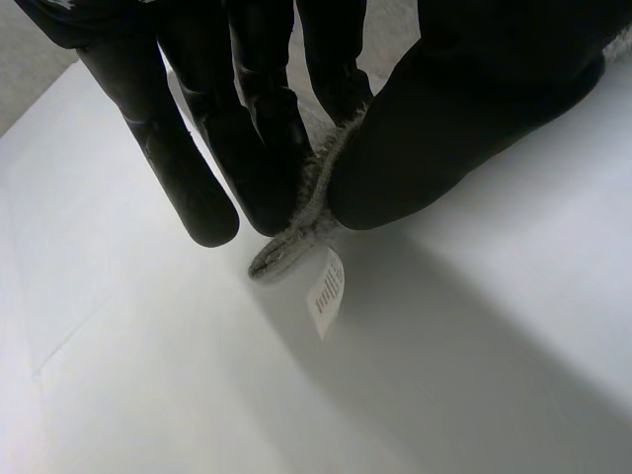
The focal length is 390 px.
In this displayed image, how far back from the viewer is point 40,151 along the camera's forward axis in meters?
0.501

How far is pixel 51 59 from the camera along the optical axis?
2.044 ft

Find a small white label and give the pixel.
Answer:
(328, 292)

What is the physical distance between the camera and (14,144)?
580mm

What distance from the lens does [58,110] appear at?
1.818ft

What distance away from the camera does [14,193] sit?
478mm

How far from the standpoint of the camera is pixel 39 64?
2.027 feet

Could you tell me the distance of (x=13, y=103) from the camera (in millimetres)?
624

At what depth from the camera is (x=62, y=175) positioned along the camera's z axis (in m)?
0.421
